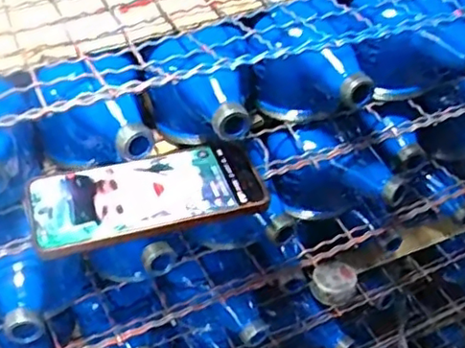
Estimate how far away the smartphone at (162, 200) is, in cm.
43.6
